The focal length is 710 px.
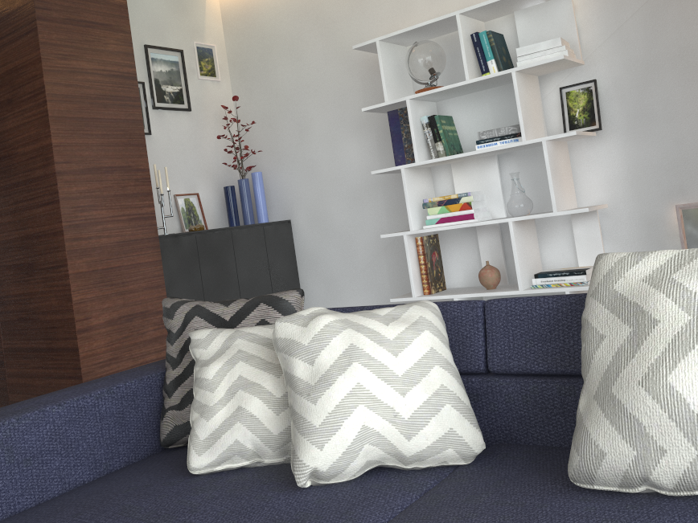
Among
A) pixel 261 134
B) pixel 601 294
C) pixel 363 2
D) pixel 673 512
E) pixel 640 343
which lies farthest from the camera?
pixel 261 134

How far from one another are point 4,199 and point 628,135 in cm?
314

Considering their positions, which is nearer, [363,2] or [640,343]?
[640,343]

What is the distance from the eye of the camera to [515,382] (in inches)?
62.4

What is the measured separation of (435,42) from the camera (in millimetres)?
3948

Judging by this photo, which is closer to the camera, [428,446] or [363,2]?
[428,446]

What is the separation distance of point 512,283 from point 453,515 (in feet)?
8.89

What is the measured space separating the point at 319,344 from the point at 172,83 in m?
3.39

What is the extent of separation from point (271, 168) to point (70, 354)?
6.34ft

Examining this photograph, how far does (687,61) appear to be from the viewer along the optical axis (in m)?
3.23

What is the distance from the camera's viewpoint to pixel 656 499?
1.18m

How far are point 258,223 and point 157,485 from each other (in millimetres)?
2989

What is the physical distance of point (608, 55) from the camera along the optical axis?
3425 millimetres

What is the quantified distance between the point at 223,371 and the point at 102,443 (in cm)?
39

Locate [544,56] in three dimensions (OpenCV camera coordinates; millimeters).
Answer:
(936, -979, 3352)

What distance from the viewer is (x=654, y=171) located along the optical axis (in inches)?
133

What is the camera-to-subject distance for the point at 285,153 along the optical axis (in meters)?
4.69

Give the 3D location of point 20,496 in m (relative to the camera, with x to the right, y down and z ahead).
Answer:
(-0.74, 0.53, 1.63)

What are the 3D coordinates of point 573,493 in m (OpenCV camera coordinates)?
(0.38, 0.39, 1.26)

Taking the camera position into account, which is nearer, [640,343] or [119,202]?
[640,343]

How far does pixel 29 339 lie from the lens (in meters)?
3.59

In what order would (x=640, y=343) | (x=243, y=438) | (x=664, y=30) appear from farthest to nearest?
(x=664, y=30) → (x=243, y=438) → (x=640, y=343)

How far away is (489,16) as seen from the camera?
3.65 meters
